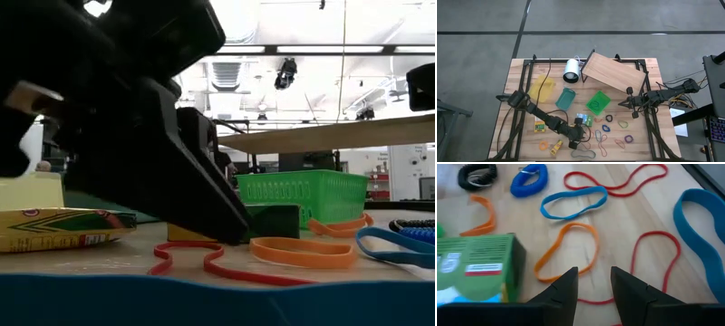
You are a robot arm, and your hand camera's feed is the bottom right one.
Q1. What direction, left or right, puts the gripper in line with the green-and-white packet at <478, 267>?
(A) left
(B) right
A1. A

